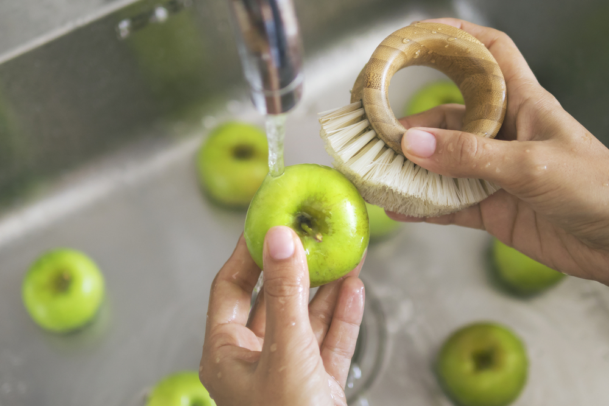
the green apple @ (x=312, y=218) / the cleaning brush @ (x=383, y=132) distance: 6 cm
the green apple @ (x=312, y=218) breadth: 6 cm
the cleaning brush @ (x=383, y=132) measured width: 9 cm
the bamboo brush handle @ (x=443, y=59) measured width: 8 cm
